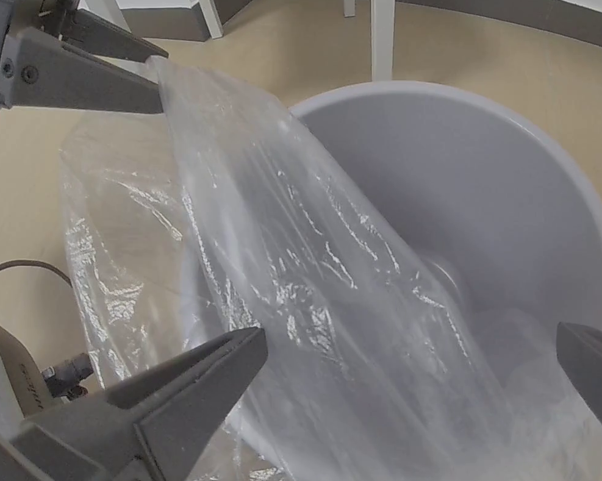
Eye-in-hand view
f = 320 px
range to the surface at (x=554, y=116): 0.407 m
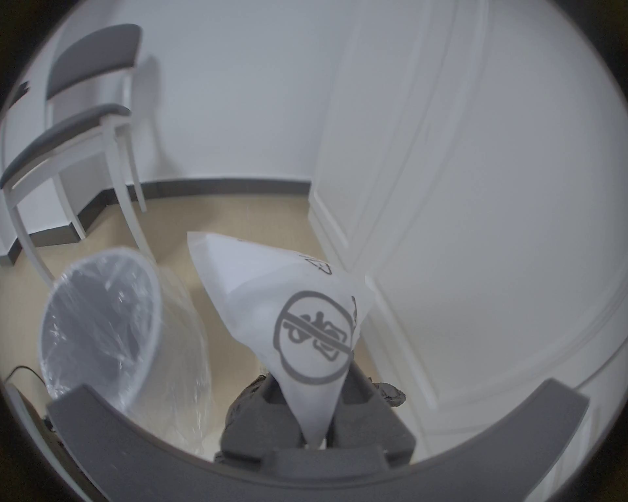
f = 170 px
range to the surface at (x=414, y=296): 0.250 m
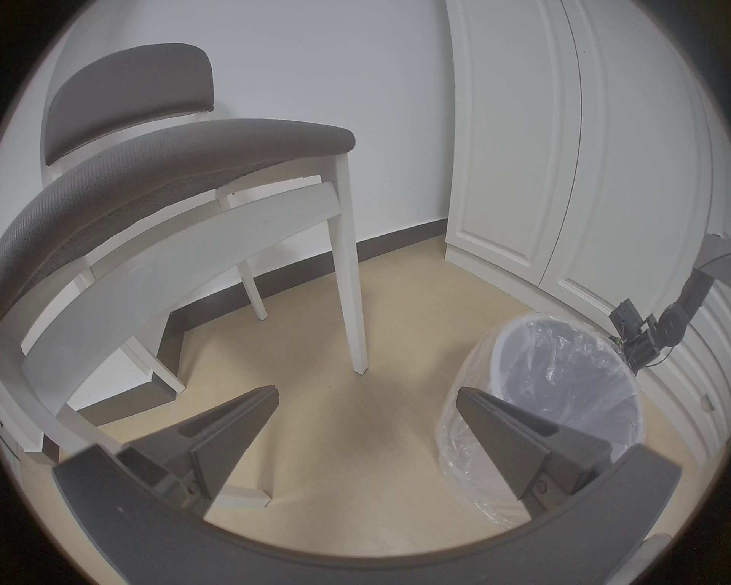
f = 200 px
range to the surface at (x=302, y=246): 0.670 m
